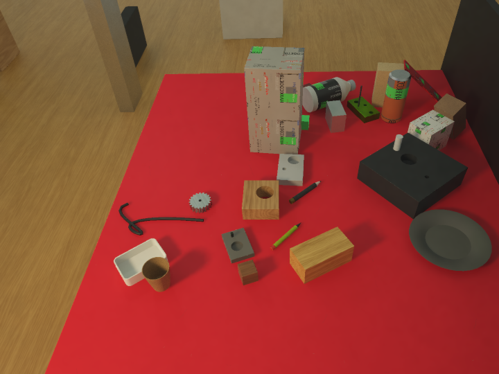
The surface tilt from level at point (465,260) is 22 deg.
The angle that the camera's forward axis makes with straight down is 45 deg.
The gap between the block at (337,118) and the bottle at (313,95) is 20 mm.
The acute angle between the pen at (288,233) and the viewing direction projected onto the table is 48 deg.
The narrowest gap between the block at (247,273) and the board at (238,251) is 25 mm.
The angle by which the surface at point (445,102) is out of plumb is 65 deg.
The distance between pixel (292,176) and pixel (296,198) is 65 mm.
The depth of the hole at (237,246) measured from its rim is 8 mm.
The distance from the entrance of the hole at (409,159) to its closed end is 20 mm.
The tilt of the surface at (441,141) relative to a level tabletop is 90 deg.
